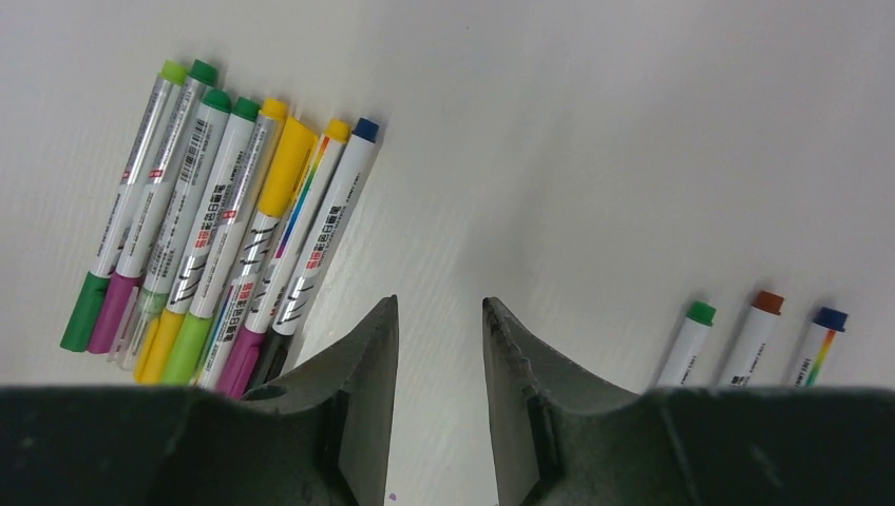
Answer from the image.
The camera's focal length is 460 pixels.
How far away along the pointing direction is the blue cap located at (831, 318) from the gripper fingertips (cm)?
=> 1.6 cm
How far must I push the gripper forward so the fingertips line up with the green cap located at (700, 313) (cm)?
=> 2.0 cm
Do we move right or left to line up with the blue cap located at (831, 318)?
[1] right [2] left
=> 1
